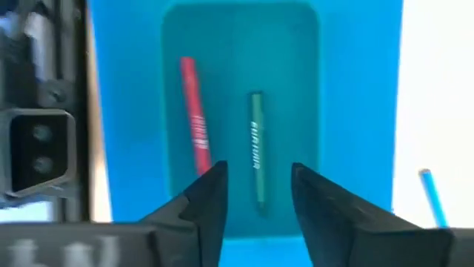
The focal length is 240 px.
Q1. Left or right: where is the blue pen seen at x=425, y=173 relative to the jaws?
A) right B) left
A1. A

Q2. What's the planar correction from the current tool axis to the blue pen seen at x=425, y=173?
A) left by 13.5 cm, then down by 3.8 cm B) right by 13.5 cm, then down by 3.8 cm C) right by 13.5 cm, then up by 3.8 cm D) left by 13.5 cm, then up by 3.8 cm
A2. B

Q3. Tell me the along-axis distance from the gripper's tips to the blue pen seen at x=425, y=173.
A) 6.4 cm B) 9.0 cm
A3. A

